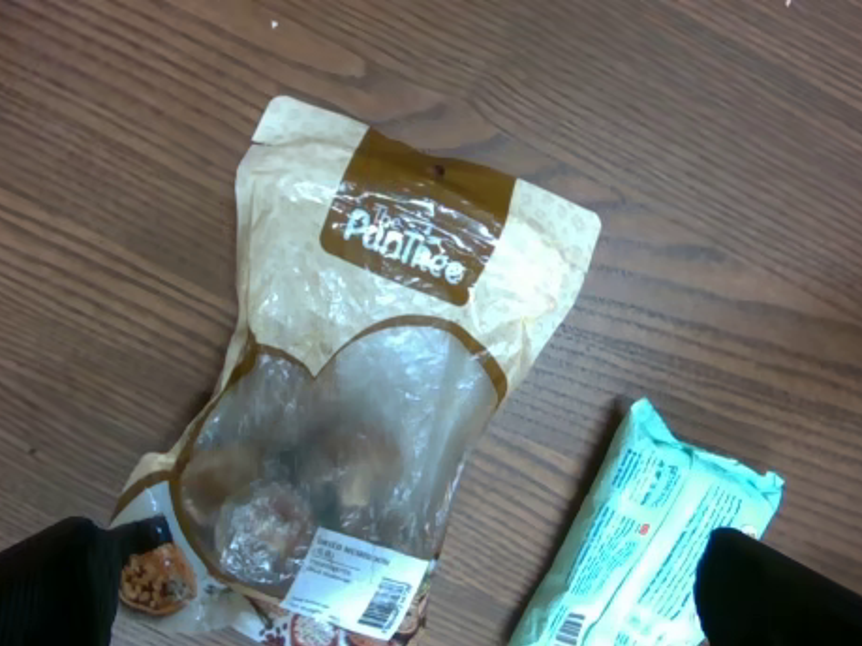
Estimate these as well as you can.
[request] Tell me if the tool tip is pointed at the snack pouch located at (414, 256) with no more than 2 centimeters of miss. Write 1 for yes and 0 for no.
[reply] 1
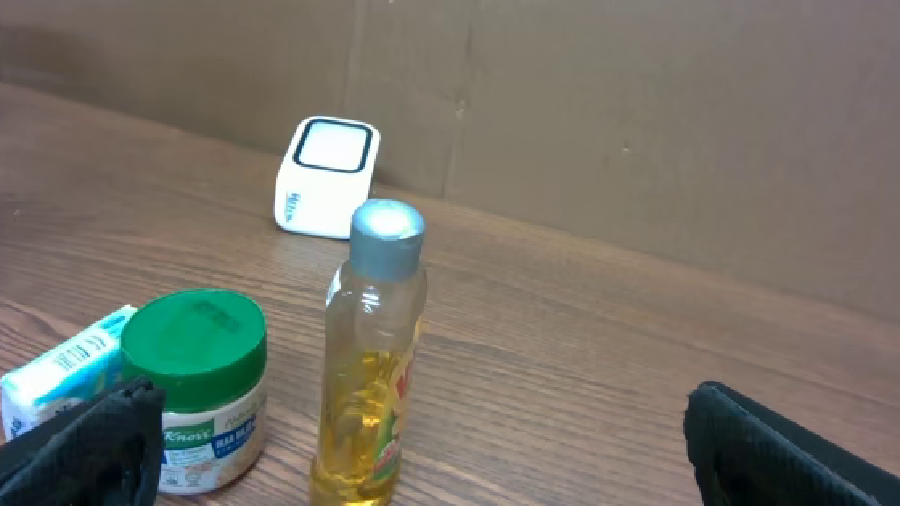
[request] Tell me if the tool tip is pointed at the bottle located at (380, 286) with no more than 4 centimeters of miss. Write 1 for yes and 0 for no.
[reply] 0
